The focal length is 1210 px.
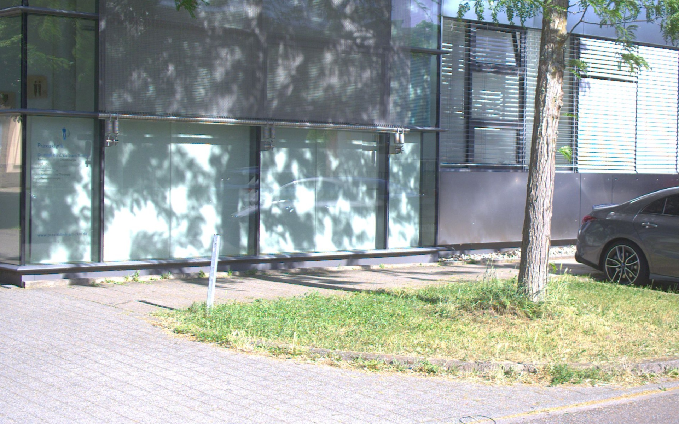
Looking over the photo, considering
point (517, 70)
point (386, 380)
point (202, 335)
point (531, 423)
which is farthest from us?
point (517, 70)

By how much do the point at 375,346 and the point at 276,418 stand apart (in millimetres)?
2352

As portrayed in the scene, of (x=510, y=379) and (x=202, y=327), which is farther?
(x=202, y=327)

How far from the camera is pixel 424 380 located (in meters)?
9.30

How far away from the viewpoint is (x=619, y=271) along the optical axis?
51.1 ft

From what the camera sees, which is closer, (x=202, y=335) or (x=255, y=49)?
(x=202, y=335)

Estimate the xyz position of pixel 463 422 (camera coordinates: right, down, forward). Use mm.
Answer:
(840, 1417, 8047)

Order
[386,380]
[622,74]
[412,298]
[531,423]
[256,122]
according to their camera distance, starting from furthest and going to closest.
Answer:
[622,74]
[256,122]
[412,298]
[386,380]
[531,423]

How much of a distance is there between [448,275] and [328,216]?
177 cm

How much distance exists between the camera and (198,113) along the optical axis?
555 inches

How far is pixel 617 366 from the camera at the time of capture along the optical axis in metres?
9.79

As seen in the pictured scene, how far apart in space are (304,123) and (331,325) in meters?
4.70

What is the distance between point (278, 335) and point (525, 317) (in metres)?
2.58

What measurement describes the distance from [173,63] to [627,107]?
9.58 metres

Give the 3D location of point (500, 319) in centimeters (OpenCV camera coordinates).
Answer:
(155, 105, 1148)

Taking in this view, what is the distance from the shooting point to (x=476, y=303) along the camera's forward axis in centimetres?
1191

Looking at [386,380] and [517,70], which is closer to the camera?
[386,380]

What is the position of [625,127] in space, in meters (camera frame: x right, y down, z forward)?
(4.86, -1.35, 20.47)

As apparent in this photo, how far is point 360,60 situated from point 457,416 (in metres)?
8.21

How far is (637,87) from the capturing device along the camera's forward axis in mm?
20644

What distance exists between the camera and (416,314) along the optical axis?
11.7 meters

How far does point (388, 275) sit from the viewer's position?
1554 centimetres

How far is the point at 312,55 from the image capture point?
1518 cm
